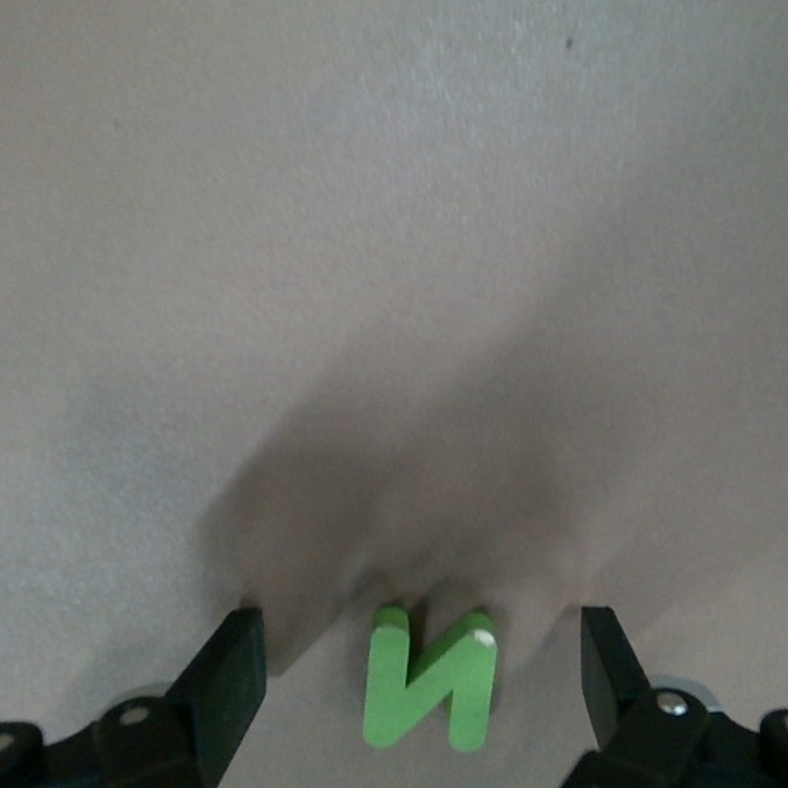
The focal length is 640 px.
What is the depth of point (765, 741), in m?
0.10
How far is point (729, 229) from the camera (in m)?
0.14
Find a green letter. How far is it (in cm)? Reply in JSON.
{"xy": [457, 665], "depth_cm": 14.5}
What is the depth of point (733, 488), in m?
0.15
